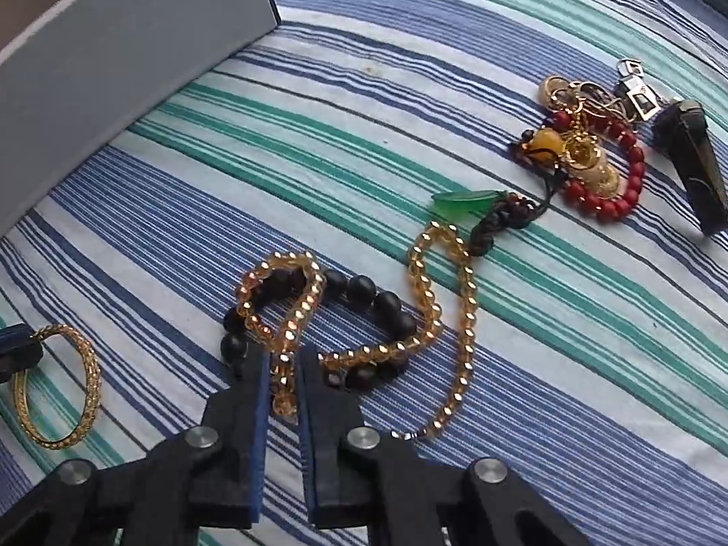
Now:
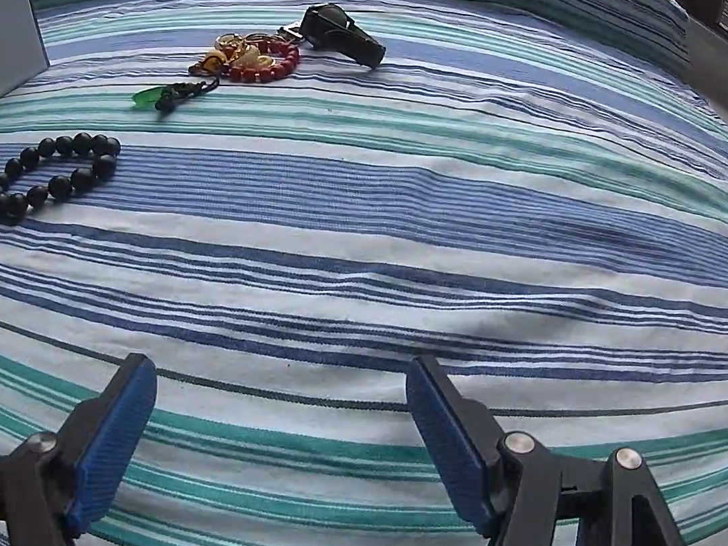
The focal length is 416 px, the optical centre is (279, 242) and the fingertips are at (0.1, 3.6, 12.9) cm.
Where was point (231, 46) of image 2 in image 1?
[566, 115]
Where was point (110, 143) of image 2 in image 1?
[407, 324]
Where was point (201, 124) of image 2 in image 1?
[520, 304]
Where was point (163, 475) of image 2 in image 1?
out of view
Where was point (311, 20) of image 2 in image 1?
[669, 120]
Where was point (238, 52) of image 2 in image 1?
[577, 141]
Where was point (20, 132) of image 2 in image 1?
[254, 189]
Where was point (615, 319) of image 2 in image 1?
out of view
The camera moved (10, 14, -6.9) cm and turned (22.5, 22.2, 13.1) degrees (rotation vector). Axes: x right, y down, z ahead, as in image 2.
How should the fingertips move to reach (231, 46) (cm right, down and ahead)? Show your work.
In image 1: (566, 115)
Lens distortion: large, but it has little effect on this depth
Without the rotation = (566, 115) rotated by (-22.5, -22.2, -13.1) degrees = (351, 256)
Shift in y = 256 - 46 = 210 px
Pixels from centre = 256 - 242 = 14 px
Depth = (focal length * move down - pixels from centre * move ahead) / shift = (416 * 14 - 14 * (-6.9)) / 210 = (5824 - (-96.6)) / 210 = 5920.6 / 210 = 28.2 cm
Right of the camera: about -3.6 cm
Down from the camera: about -14.5 cm
Offset = (right, down, depth) - fingertips = (-3.6, -14.5, 28.2) - (0.1, 3.6, 12.9) = (-3.7, -18.1, 15.3) cm
Between the fingers? no
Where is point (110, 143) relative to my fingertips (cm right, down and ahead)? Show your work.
In image 1: (407, 324)
Lens distortion: large, but it has little effect on this depth
Without the rotation = (407, 324) rotated by (-22.5, -22.2, -13.1) degrees = (285, 491)
Shift in y = 491 - 143 = 348 px
Pixels from centre = 491 - 242 = 249 px
Depth = (focal length * move down - pixels from centre * move ahead) / shift = (416 * 14 - 249 * (-6.9)) / 348 = (5824 - (-1718.1)) / 348 = 7542.1 / 348 = 21.7 cm
Right of the camera: about -9.6 cm
Down from the camera: about -5.6 cm
Offset = (right, down, depth) - fingertips = (-9.6, -5.6, 21.7) - (0.1, 3.6, 12.9) = (-9.7, -9.2, 8.8) cm
Between the fingers? no
